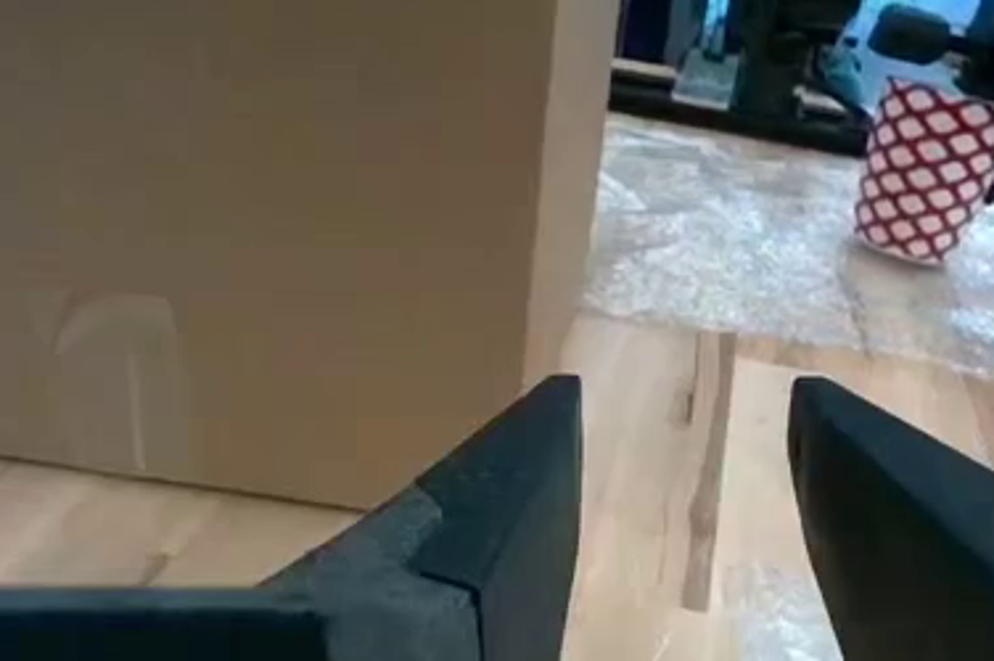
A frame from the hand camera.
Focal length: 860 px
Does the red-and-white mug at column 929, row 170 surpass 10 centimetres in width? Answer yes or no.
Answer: no
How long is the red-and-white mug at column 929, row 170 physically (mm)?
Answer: 113 millimetres, roughly.
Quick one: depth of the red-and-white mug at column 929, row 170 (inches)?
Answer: That's 20.6 inches.
